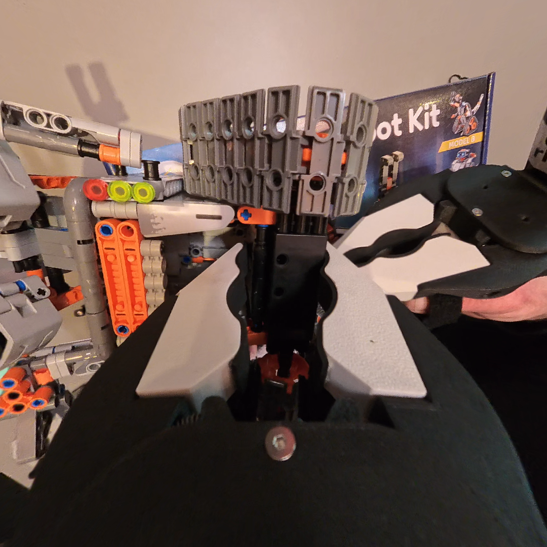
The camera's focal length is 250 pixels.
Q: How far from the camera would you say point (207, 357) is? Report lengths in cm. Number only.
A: 7.2
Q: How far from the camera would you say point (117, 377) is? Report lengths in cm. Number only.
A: 6.7
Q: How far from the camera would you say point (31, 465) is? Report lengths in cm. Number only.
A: 32.4
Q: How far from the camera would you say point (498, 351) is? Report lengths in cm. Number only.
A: 25.9
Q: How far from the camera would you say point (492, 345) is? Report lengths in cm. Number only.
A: 26.6
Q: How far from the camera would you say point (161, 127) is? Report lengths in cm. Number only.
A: 22.0
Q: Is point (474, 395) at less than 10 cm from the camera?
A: Yes.
